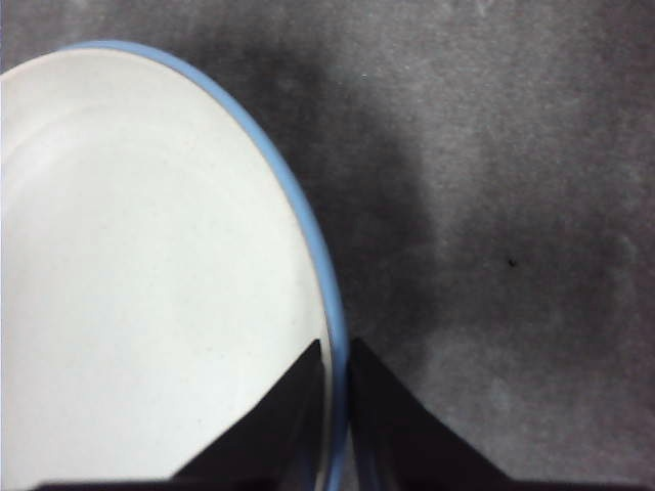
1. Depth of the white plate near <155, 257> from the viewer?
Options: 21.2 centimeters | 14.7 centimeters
14.7 centimeters
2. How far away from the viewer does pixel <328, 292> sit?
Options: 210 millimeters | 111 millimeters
111 millimeters
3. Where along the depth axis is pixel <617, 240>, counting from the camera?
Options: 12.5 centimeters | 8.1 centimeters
12.5 centimeters
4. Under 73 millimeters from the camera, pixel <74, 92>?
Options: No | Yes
No
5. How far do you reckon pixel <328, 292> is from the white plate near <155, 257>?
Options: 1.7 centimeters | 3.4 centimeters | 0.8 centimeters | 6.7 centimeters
6.7 centimeters
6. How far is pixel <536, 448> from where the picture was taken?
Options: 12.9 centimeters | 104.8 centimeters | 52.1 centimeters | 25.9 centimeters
12.9 centimeters
